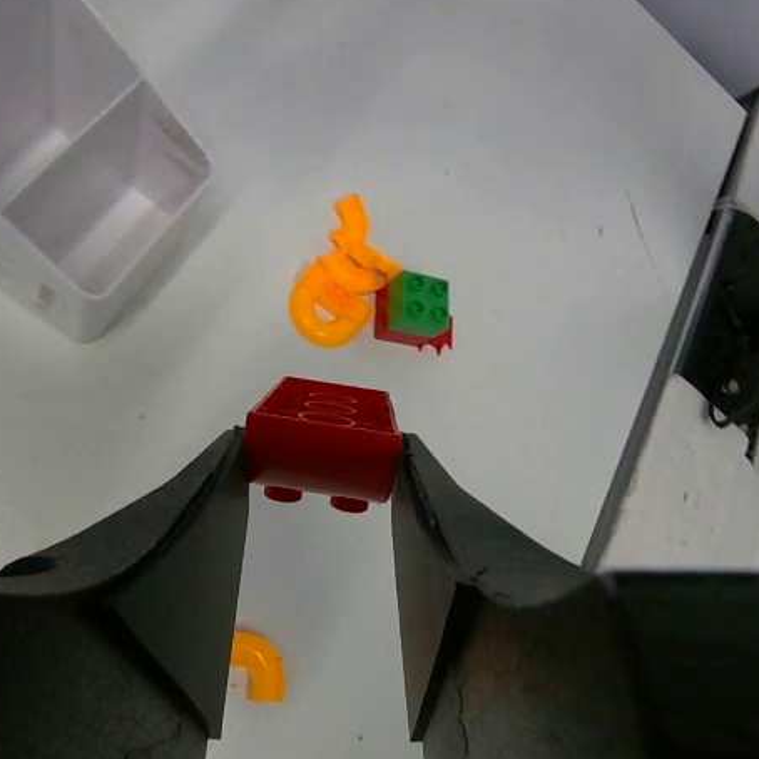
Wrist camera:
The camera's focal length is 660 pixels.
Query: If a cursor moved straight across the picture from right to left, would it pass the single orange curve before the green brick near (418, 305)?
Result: No.
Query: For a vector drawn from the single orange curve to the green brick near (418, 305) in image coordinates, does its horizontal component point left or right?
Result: Right.
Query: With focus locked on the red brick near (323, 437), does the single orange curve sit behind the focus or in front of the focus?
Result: Behind the focus.
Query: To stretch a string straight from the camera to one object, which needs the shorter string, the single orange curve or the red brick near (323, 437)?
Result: The red brick.
